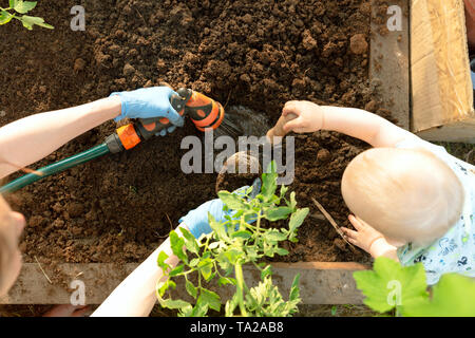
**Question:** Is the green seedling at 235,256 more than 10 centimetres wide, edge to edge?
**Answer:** yes

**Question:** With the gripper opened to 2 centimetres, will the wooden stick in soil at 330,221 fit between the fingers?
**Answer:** yes

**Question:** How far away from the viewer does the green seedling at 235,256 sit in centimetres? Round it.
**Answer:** 61

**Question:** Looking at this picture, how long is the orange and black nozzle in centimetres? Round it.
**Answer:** 21

